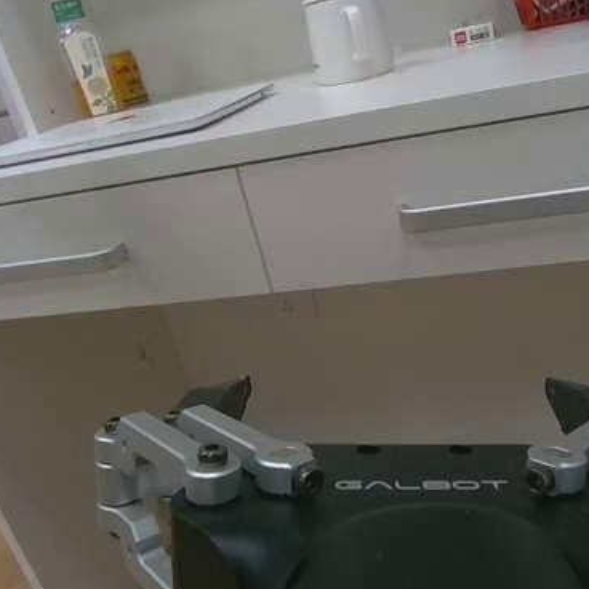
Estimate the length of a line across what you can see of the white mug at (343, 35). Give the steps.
True span: about 7.8 cm
Endpoints: (312, 42), (382, 28)
Span in pixels = sqrt((382 - 312)^2 + (42 - 28)^2) = 71 px
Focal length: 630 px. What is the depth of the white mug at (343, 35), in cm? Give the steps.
Distance = focal length * true span / span in pixels = 630 * 7.8 / 71 = 69.2 cm
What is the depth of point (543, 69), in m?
0.488
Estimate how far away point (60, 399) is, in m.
0.914
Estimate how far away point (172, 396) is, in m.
1.201
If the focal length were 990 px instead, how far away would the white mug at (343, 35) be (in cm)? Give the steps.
Distance = focal length * true span / span in pixels = 990 * 7.8 / 71 = 108.8 cm
